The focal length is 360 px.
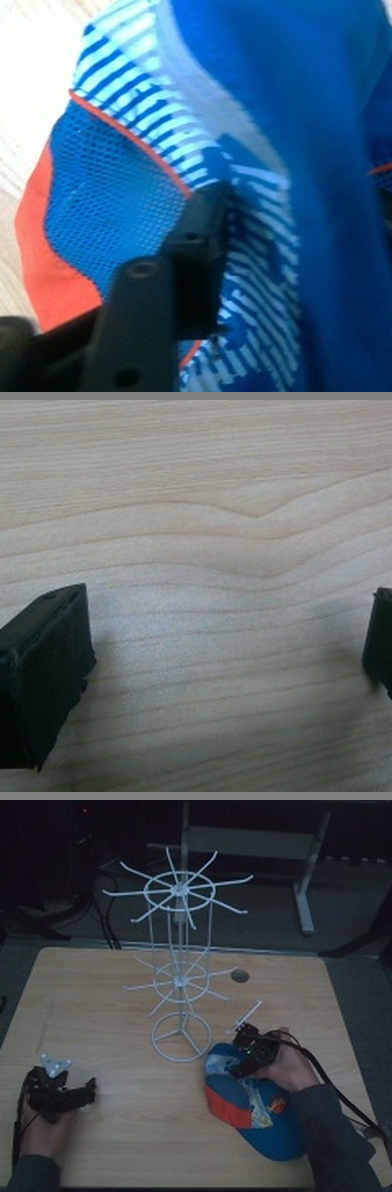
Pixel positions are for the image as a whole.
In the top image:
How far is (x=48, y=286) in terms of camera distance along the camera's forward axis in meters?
0.141

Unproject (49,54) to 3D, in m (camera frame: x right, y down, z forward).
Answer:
(-0.060, -0.059, 0.159)

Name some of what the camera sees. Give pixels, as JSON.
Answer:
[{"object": "cap", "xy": [275, 106]}]

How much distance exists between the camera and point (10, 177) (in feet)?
0.536

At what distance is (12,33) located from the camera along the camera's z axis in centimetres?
16.3

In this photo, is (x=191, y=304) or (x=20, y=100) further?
(x=20, y=100)

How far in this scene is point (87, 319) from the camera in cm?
7.4

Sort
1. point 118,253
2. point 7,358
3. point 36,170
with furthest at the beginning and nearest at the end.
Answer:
point 36,170, point 118,253, point 7,358

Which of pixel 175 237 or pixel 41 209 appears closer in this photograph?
pixel 175 237

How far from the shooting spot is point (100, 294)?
5.23 inches

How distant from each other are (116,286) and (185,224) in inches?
0.80

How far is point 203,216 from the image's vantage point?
8.3cm

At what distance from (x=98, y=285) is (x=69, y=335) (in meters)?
0.061

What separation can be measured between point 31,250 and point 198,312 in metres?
0.089

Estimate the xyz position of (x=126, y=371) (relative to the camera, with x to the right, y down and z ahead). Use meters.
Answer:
(-0.009, 0.024, 0.051)

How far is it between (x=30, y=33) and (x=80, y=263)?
0.101 meters

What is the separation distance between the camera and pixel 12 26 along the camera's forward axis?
0.163m

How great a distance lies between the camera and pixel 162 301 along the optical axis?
0.207 feet
